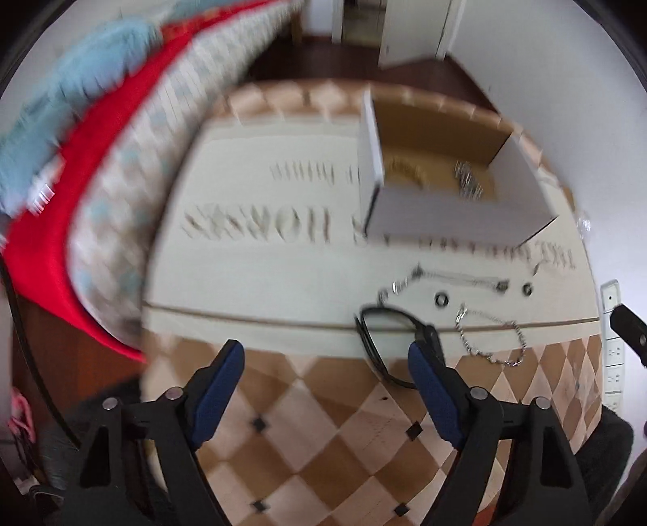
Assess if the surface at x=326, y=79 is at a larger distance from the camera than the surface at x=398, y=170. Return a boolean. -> True
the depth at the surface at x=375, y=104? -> 19.5 centimeters
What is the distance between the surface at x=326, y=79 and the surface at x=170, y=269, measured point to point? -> 137.3 centimeters
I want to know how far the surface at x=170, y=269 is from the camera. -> 20.1 centimeters
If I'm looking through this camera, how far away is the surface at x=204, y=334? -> 18.2 centimeters
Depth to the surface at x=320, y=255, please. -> 20.7 centimeters
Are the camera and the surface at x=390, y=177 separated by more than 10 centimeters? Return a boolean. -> True
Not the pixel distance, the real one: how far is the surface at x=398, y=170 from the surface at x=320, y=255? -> 12.8 centimeters
